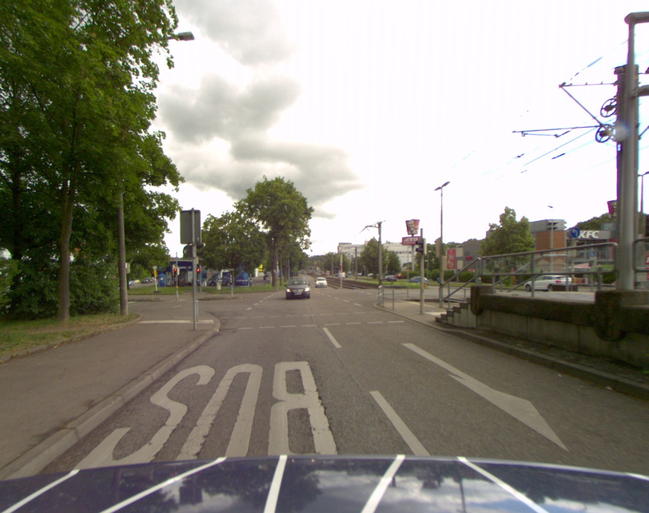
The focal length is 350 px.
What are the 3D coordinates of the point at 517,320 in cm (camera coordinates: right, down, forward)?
(370, 126, 717)

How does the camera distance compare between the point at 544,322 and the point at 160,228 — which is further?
the point at 160,228

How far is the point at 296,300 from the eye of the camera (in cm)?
2392

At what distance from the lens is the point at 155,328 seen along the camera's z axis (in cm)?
1102

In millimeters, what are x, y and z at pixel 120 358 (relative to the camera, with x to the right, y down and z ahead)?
(-4177, 2078, 6513)

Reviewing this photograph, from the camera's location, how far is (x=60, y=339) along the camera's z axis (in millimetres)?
8094

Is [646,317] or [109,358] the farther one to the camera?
[109,358]

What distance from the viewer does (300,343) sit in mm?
8754

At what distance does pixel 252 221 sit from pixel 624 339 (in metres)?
40.3

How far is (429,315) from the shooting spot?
13537 millimetres

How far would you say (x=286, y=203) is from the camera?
1644 inches

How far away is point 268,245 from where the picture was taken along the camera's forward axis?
49396 millimetres

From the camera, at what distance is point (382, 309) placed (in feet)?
52.0

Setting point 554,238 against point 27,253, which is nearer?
point 27,253

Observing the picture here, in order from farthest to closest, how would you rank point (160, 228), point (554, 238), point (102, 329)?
point (554, 238) → point (160, 228) → point (102, 329)

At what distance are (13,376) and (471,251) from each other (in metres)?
73.3

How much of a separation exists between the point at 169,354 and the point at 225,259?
31651 mm

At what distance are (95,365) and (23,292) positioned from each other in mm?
7409

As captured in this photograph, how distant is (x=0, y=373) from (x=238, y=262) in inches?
1453

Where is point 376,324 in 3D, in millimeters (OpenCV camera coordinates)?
(1650, 2275, 11710)

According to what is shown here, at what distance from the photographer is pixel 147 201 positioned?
15.0m

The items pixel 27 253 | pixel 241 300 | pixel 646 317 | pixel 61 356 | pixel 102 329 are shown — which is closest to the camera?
pixel 646 317

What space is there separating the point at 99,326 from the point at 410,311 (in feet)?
38.5
